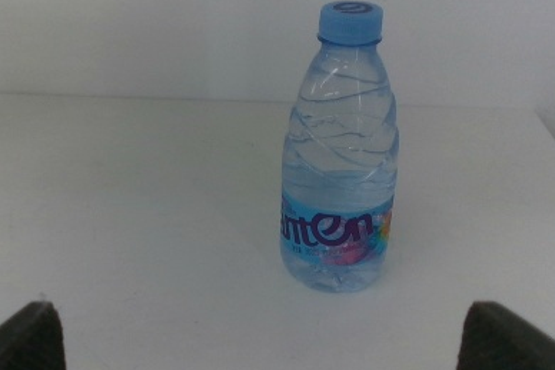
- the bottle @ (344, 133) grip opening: 61mm
